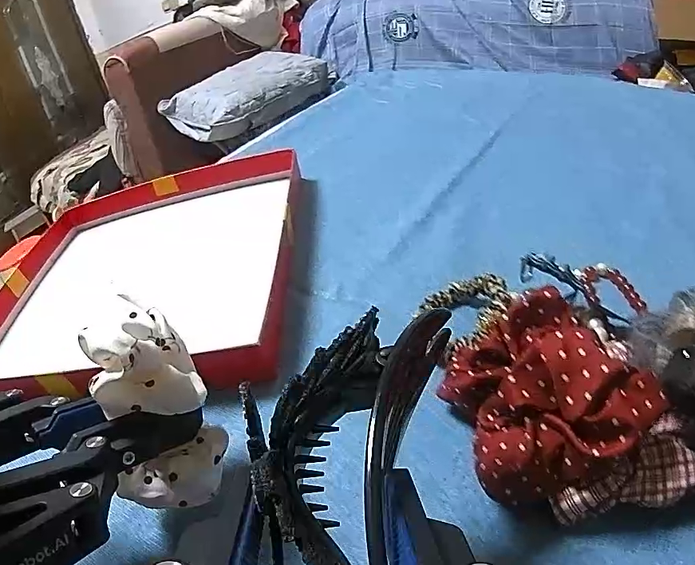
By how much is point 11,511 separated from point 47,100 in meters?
3.747

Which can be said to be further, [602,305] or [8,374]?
[8,374]

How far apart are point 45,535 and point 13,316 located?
325mm

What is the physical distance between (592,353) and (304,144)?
1.399 ft

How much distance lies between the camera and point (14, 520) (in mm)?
105

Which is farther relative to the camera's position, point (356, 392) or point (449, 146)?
point (449, 146)

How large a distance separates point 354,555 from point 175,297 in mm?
229

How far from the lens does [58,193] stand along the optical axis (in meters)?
2.243

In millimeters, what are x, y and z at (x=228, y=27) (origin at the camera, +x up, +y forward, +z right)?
(1052, 1749, -458)

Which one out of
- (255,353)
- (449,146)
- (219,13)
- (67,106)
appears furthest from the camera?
(67,106)

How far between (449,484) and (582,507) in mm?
56

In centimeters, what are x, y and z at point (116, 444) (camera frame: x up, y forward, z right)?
(-5.8, 15.8, -8.5)

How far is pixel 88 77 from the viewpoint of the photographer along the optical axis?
3.123m

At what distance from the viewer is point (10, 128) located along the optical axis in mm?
2700

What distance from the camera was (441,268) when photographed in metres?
0.297

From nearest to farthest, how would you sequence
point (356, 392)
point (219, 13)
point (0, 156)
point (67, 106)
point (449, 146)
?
point (356, 392), point (449, 146), point (219, 13), point (0, 156), point (67, 106)

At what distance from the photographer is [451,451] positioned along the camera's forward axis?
0.194m

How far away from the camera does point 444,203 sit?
0.361 metres

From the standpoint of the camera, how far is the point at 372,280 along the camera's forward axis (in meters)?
0.300

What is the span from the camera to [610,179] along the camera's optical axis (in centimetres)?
35.4

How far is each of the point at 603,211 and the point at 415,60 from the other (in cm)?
153.7

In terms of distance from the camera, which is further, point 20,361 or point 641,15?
point 641,15

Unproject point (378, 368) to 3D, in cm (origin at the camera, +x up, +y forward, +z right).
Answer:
(-2.4, 13.4, 0.9)
